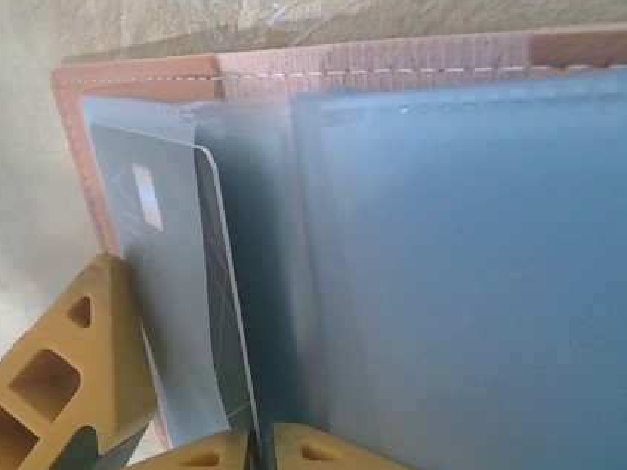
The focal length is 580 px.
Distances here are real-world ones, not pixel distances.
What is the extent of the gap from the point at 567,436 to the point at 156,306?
0.077 metres

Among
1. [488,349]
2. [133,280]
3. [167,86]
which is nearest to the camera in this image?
[488,349]

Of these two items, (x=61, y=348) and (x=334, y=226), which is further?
(x=61, y=348)

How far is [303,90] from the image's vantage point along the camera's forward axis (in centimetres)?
7.9

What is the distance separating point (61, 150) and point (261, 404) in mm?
79

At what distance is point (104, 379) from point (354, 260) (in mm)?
57

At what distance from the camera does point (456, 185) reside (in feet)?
0.216

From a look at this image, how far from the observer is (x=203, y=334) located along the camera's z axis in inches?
4.05

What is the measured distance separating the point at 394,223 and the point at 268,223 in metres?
0.023

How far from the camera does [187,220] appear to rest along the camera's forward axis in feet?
0.313

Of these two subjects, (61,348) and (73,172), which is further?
(73,172)

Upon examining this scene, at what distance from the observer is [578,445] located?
66 mm

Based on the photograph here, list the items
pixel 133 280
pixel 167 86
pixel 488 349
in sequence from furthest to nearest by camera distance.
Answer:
1. pixel 133 280
2. pixel 167 86
3. pixel 488 349

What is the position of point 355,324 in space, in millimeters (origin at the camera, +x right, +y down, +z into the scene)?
(6, 13, 83)

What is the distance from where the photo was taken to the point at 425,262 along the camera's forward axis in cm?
7.2

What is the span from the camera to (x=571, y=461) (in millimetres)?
67

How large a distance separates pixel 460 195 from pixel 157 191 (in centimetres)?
5.5

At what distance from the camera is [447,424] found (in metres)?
0.077

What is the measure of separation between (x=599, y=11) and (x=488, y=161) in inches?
0.65

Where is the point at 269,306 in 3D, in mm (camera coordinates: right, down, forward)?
(-7, 12, 94)

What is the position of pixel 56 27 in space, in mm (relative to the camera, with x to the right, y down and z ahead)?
(-53, -43, 115)

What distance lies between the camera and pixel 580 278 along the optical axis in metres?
0.060

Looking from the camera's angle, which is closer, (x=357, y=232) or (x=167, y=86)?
(x=357, y=232)
